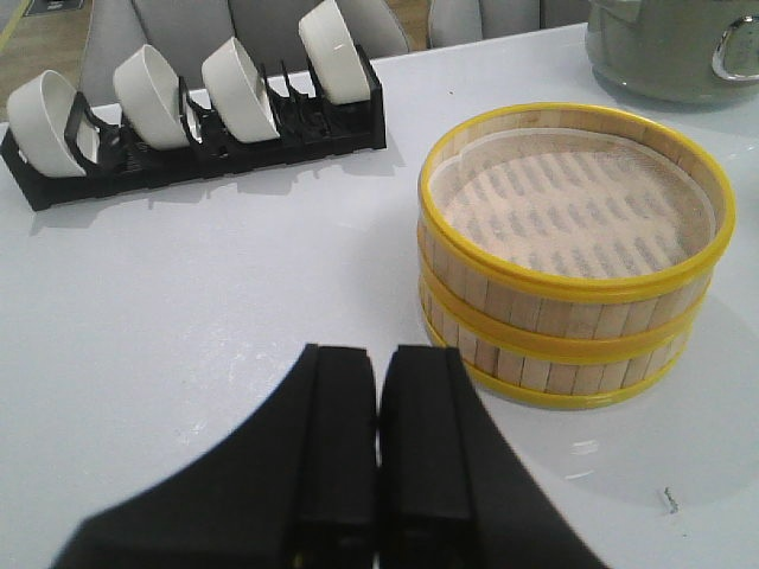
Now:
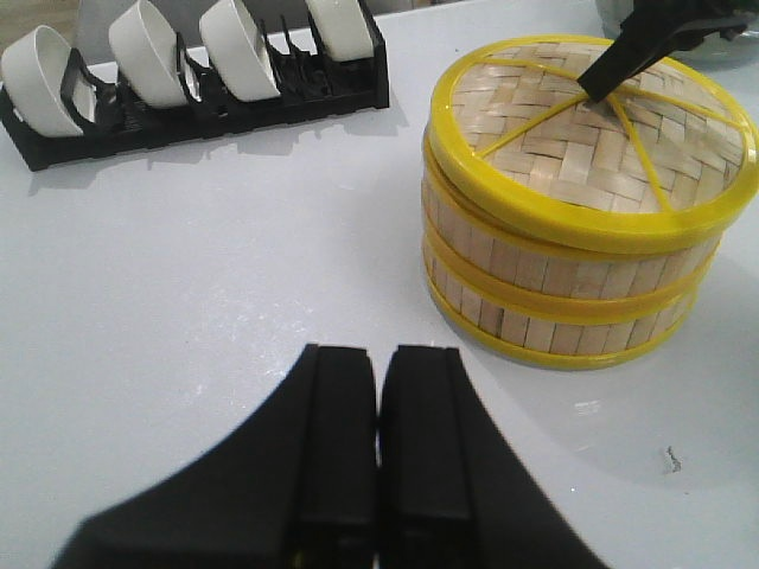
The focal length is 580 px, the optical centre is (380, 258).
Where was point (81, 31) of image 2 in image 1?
[86, 74]
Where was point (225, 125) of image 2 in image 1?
[225, 165]
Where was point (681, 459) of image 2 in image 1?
[678, 501]
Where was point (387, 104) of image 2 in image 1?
[384, 145]
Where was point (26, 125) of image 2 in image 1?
[30, 165]
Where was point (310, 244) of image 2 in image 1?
[308, 283]
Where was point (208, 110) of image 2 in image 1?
[208, 151]
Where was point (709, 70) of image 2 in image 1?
[697, 112]
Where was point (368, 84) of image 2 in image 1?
[365, 126]
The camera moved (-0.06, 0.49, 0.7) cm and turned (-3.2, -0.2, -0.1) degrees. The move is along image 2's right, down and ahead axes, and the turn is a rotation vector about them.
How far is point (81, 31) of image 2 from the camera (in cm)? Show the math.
Same point in image 1: (86, 74)
Lens distortion: small
Without the rotation = (86, 74) rotated by (3.2, 0.2, 0.1) degrees = (83, 38)
Disparity in y = 38 - 31 = 7 px, too small to triangulate
Depth ~ 78.2 cm
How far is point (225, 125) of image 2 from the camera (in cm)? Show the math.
Same point in image 1: (225, 165)
Lens distortion: small
Without the rotation = (225, 165) rotated by (3.2, 0.2, 0.1) degrees = (226, 131)
Disparity in y = 131 - 125 = 6 px, too small to triangulate
Depth ~ 64.4 cm
